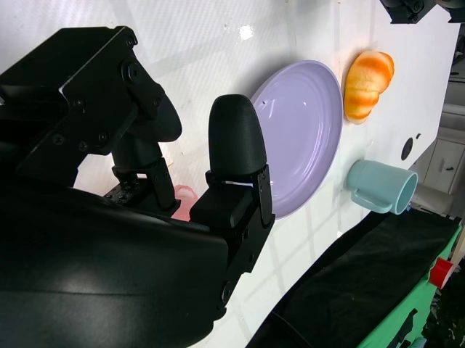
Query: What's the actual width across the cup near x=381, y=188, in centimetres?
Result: 11.3 centimetres
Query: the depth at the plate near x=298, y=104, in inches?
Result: 13.9 inches
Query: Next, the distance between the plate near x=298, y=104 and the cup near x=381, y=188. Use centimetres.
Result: 23.1 centimetres
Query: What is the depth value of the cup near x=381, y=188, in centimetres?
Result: 47.3 centimetres
